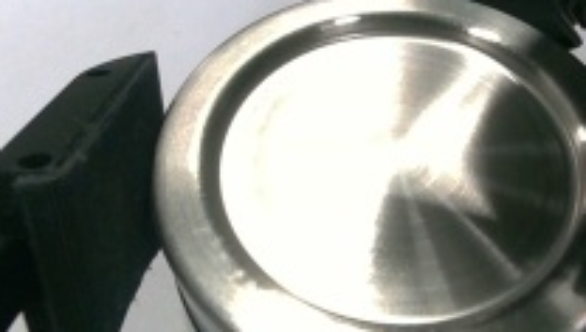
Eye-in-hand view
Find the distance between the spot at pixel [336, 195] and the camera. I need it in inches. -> Approximately 3.4 in.
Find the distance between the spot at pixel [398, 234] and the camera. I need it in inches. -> Approximately 3.3 in.
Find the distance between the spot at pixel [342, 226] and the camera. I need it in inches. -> Approximately 3.3 in.
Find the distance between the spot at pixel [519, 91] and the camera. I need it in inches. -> Approximately 3.6 in.
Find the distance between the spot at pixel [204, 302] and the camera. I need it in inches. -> Approximately 3.2 in.
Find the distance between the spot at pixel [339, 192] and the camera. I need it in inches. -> Approximately 3.4 in.
